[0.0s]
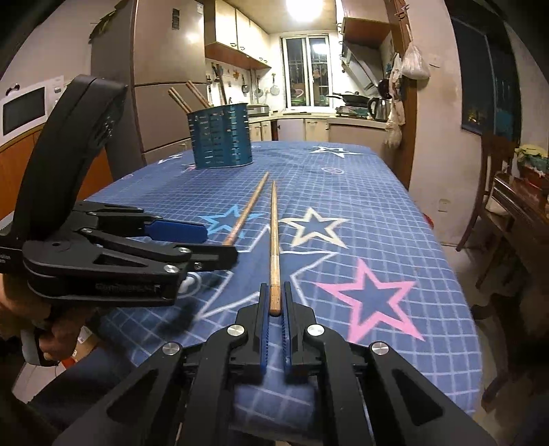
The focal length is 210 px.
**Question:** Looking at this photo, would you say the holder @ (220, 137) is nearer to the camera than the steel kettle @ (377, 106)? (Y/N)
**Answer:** Y

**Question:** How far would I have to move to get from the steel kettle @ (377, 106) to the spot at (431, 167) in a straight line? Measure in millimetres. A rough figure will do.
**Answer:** 641

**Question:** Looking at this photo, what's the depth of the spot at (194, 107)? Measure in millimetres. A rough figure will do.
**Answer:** 1033

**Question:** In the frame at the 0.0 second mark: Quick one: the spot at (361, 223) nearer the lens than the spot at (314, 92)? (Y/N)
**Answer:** Y

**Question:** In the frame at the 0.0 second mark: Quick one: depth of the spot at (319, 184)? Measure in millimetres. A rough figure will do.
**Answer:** 309

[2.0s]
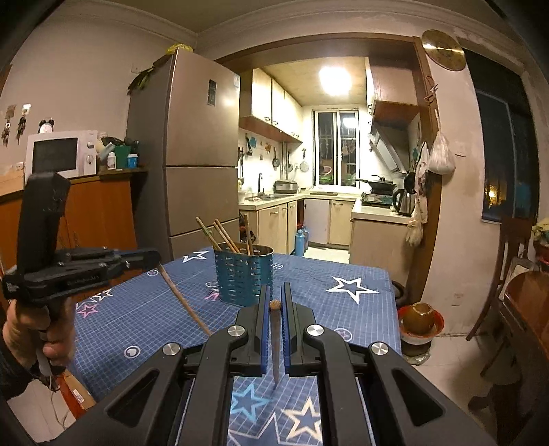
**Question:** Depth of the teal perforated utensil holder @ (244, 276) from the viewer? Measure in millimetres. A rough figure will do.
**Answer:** 462

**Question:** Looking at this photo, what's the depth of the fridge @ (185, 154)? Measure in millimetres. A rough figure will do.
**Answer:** 960

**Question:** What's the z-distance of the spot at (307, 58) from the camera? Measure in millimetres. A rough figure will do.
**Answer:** 1263

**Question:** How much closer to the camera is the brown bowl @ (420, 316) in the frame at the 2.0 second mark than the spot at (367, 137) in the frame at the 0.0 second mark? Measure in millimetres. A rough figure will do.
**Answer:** 380

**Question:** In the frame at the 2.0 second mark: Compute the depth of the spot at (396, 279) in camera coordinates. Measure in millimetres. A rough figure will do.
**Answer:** 1450

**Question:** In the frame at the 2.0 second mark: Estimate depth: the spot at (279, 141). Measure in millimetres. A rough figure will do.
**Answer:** 3220

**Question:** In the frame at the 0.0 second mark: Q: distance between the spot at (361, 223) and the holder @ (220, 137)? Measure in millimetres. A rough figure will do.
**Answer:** 349

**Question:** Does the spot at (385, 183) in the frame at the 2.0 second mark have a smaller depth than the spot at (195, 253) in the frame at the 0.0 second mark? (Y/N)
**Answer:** N

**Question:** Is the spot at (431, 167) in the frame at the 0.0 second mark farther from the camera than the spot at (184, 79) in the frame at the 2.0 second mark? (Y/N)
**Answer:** Y

